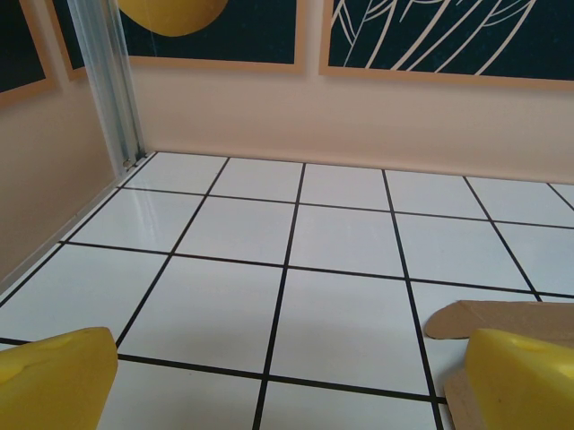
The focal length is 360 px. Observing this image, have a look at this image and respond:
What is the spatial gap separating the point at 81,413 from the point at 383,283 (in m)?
0.237

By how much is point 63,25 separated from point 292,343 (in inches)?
16.46

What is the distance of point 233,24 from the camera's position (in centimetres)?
42.0

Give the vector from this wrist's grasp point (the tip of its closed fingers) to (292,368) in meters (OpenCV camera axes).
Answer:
(0.003, 0.060, 0.125)

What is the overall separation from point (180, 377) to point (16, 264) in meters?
0.221

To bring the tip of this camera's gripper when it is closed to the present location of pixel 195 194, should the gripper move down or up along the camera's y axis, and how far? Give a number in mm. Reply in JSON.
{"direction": "up", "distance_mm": 58}

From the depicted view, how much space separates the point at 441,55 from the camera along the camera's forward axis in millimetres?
408

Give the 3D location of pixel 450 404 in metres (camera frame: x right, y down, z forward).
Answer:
(0.095, 0.108, 0.202)

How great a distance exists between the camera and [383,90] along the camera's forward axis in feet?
1.432

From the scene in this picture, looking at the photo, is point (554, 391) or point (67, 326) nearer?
point (554, 391)

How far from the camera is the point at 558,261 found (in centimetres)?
31.1

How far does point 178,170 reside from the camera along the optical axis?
434 millimetres

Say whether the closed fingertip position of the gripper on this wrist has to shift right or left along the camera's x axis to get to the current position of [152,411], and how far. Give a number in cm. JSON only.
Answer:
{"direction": "left", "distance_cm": 7.5}

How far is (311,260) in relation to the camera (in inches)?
11.95

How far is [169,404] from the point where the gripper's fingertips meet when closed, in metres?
0.143

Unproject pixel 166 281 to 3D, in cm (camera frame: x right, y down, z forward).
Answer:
(-9.3, 5.1, 27.8)

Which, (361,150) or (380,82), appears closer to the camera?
(380,82)

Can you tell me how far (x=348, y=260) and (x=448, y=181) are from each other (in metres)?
0.206

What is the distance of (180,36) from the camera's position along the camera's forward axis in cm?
43.4

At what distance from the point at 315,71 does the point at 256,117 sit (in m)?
0.098

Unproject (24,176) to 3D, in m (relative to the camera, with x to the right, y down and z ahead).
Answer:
(-0.251, -0.039, 0.338)

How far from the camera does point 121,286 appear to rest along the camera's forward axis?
10.74 inches

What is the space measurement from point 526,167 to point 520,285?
248 mm

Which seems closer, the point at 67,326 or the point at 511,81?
the point at 67,326

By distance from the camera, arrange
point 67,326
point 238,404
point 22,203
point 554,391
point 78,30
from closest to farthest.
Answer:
point 554,391
point 238,404
point 67,326
point 22,203
point 78,30

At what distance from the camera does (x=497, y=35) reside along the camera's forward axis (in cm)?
39.0

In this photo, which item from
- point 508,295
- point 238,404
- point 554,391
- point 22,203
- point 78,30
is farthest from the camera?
point 78,30
